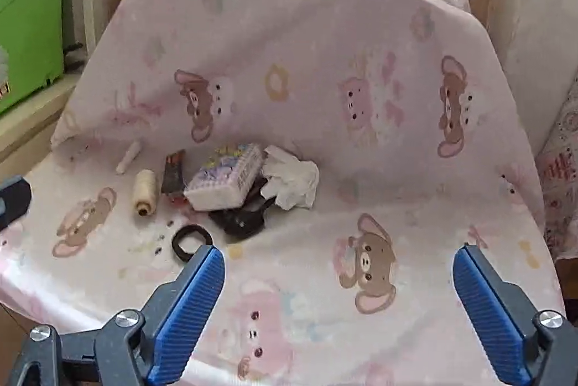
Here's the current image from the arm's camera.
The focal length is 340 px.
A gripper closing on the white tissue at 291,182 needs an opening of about 2 inches.
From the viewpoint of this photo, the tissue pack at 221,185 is 11 inches away.
